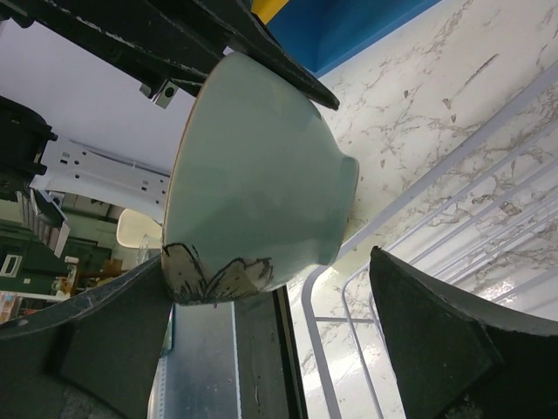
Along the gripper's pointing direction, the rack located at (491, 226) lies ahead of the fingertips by 89 mm.
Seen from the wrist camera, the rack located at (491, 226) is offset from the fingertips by 180 mm to the right.
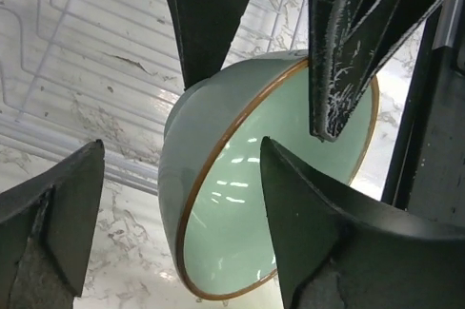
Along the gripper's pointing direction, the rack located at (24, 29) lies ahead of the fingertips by 178 mm.
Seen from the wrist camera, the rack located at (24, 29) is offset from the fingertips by 141 mm to the left.
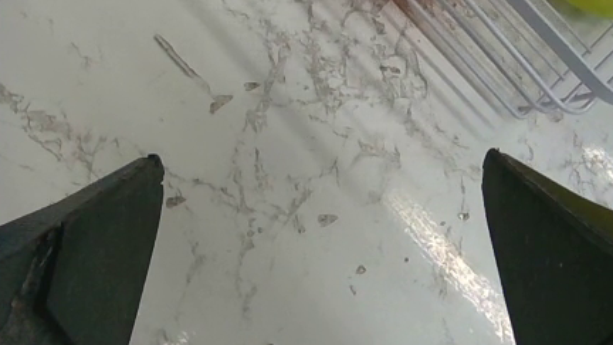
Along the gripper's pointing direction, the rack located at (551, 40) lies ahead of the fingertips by 161 mm.
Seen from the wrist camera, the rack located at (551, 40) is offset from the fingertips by 138 mm to the right.
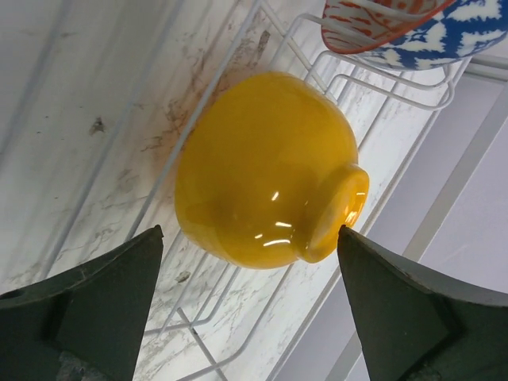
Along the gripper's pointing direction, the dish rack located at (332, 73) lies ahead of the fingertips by 142 mm.
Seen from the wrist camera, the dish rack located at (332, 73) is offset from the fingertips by 64 mm to the right.
